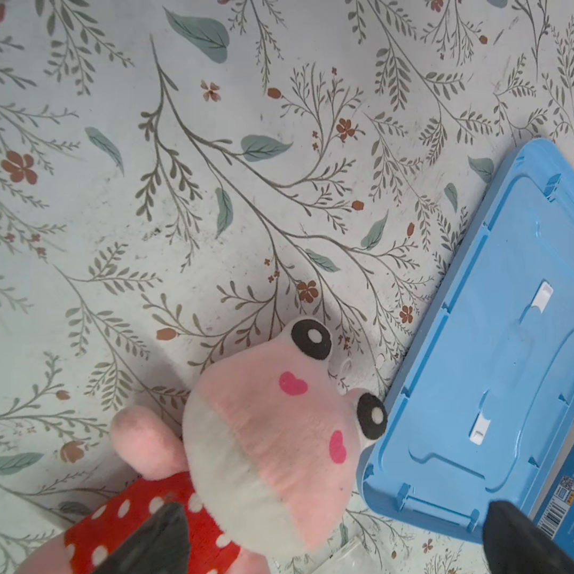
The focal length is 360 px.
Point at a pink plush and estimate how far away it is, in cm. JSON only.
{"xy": [259, 470], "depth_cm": 17.2}
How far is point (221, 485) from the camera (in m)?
0.176
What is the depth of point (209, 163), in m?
0.211
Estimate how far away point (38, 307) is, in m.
0.187
